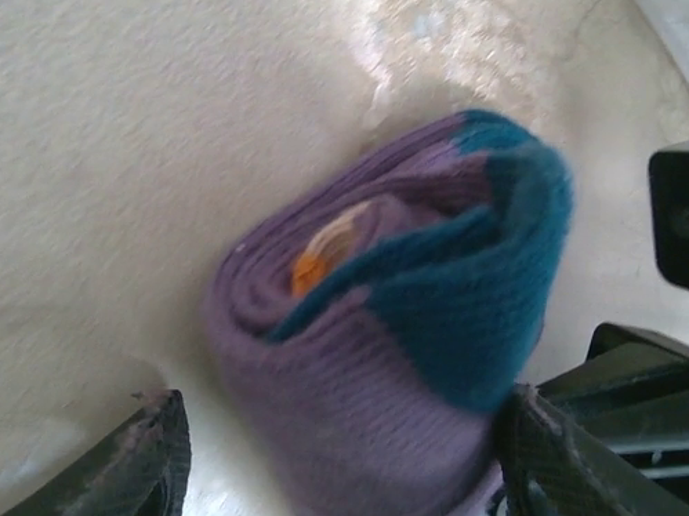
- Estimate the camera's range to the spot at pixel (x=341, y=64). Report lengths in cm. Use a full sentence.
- The estimated depth of the spot at pixel (x=341, y=64) from the camera is 11.7 centimetres.
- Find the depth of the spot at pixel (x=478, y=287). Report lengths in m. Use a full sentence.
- Relative to the camera, the spot at pixel (x=478, y=287) sits at a depth of 0.072 metres.
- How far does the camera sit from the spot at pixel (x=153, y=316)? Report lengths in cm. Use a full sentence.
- The distance from the camera to the spot at pixel (x=153, y=316) is 9.4 centimetres.
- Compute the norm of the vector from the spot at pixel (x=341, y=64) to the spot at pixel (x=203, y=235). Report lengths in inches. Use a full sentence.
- The Euclidean distance from the spot at pixel (x=341, y=64) to the spot at pixel (x=203, y=235) measures 2.0 inches.
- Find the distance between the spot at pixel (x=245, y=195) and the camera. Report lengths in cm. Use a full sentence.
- The depth of the spot at pixel (x=245, y=195) is 10.4 centimetres.
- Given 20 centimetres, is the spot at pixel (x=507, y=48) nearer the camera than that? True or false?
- true
